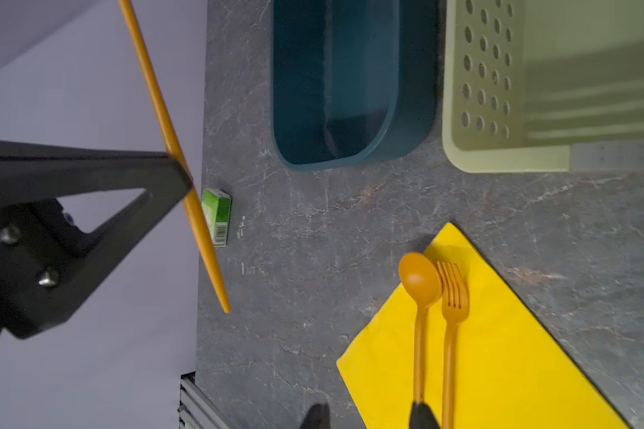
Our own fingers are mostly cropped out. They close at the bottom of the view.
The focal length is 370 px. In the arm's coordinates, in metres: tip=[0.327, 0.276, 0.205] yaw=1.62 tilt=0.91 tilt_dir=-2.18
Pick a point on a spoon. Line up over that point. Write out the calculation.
Spoon: pixel (418, 274)
Spot straight below the gripper: (363, 424)
Gap right in the image ≈ -0.116 m (measured in the arm's xy plane; from this camera angle, the point appears right of the landing spot)
Gap up in the image ≈ 0.011 m
Image right, in the arm's axes = (cos(yaw), sin(yaw)) = (cos(1.62), sin(1.62)) = (-0.049, 0.999)
Image up, in the arm's axes = (-sin(yaw), cos(yaw)) = (-0.999, -0.049)
Move = gap right × image right + gap up × image up = -0.116 × (-0.049, 0.999) + 0.011 × (-0.999, -0.049) = (-0.005, -0.116) m
New position = tip + move = (0.327, 0.276) + (-0.005, -0.116) = (0.322, 0.160) m
Distance to move = √((-0.005)² + (-0.116)²) = 0.116 m
Lined up to begin with (within 0.02 m)? 0.116 ≥ 0.02, so no
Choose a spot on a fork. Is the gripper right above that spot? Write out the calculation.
Fork: pixel (455, 290)
Spot straight below the gripper: (363, 424)
Gap right in the image ≈ -0.089 m (measured in the arm's xy plane; from this camera angle, the point appears right of the landing spot)
Gap up in the image ≈ 0.000 m
Image right, in the arm's axes = (cos(yaw), sin(yaw)) = (cos(1.62), sin(1.62)) = (-0.049, 0.999)
Image up, in the arm's axes = (-sin(yaw), cos(yaw)) = (-0.999, -0.049)
Move = gap right × image right + gap up × image up = -0.089 × (-0.049, 0.999) + 0.000 × (-0.999, -0.049) = (0.004, -0.089) m
New position = tip + move = (0.327, 0.276) + (0.004, -0.089) = (0.331, 0.187) m
Distance to move = √(0.004² + (-0.089)²) = 0.089 m
Lined up (within 0.02 m)? 0.089 ≥ 0.02, so no
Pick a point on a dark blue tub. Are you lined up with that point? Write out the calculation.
Dark blue tub: pixel (353, 75)
Spot straight below the gripper: (363, 424)
Gap right in the image ≈ -0.202 m
Gap up in the image ≈ 0.189 m
Image right, in the arm's axes = (cos(yaw), sin(yaw)) = (cos(1.62), sin(1.62)) = (-0.049, 0.999)
Image up, in the arm's axes = (-sin(yaw), cos(yaw)) = (-0.999, -0.049)
Move = gap right × image right + gap up × image up = -0.202 × (-0.049, 0.999) + 0.189 × (-0.999, -0.049) = (-0.179, -0.211) m
New position = tip + move = (0.327, 0.276) + (-0.179, -0.211) = (0.148, 0.065) m
Distance to move = √((-0.179)² + (-0.211)²) = 0.277 m
Lined up (within 0.02 m)? 0.277 ≥ 0.02, so no
